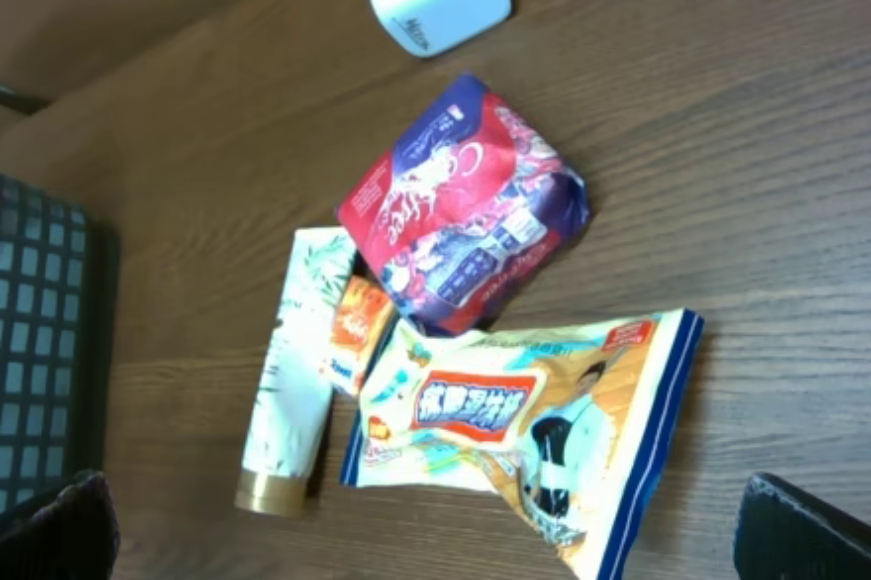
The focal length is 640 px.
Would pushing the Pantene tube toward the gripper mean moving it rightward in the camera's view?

yes

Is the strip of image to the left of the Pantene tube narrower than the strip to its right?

yes

